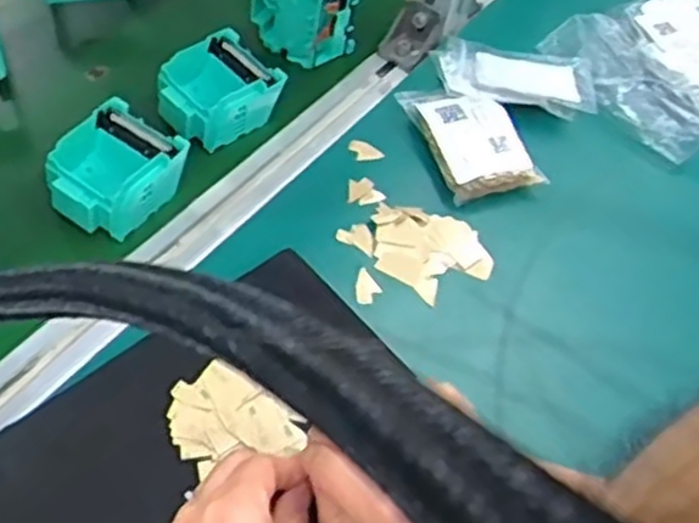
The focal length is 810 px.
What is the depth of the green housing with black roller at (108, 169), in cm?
56.4
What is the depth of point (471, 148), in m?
0.600
